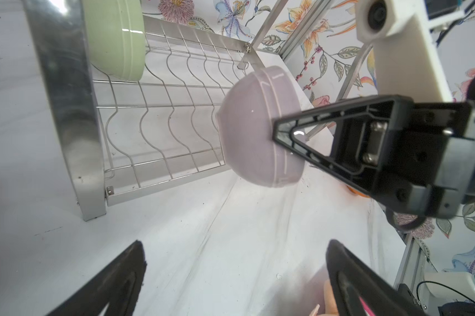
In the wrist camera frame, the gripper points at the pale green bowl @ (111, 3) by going up.
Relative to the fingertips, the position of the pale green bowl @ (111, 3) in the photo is higher.
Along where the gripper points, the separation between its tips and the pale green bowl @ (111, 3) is 18.6 cm.
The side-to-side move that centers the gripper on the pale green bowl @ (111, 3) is 13.3 cm to the left.
